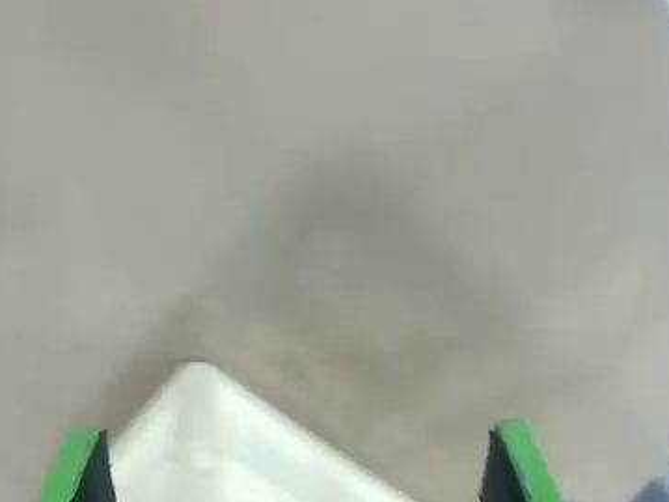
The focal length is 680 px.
Along the depth axis, the spot at pixel (353, 402) lies beyond the spot at pixel (86, 258) by 6.1 centimetres.
Checking the spot at pixel (666, 318) against the spot at pixel (217, 4), the farther from the camera turns out to be the spot at pixel (666, 318).
From where the picture was taken, the spot at pixel (638, 435) is about 47.6 centimetres away.
Straight-line distance, the spot at pixel (86, 258) to the spot at pixel (638, 435): 41.6 centimetres.
In this image, the depth of the spot at pixel (552, 314) is roughly 42.1 centimetres.
